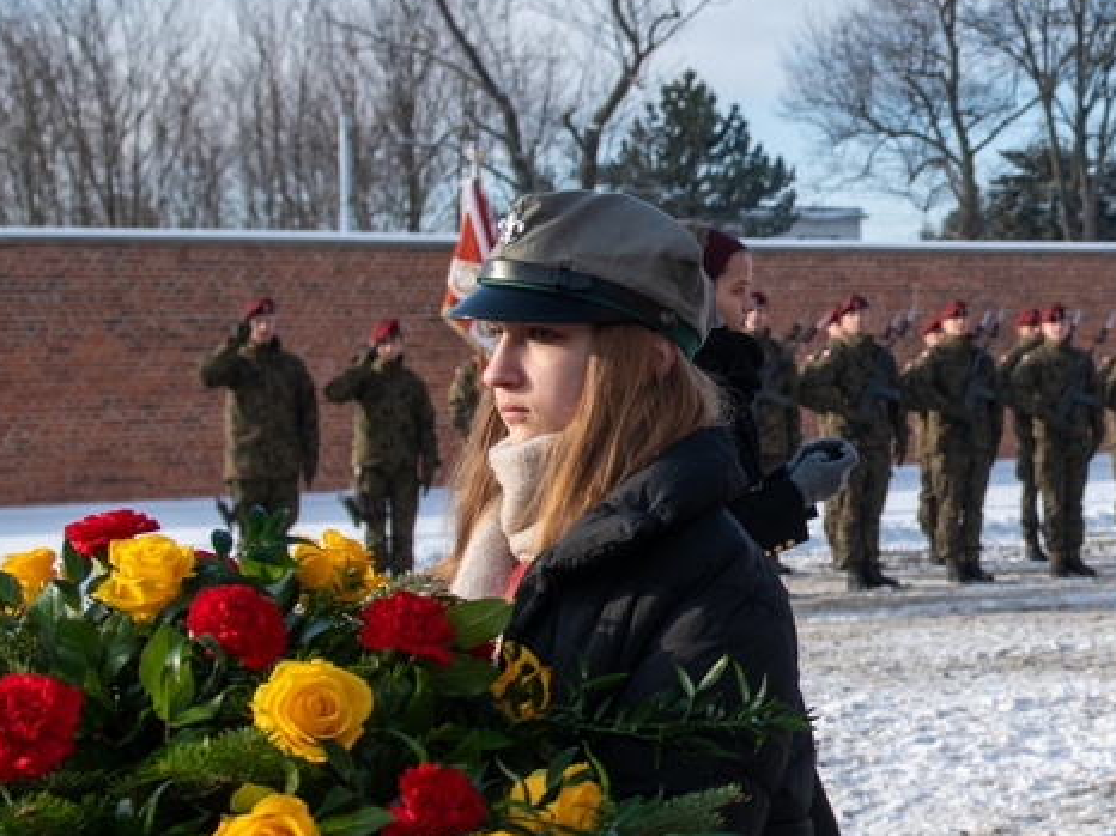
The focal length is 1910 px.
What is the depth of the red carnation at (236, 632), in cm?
176.4
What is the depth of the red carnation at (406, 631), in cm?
178.1
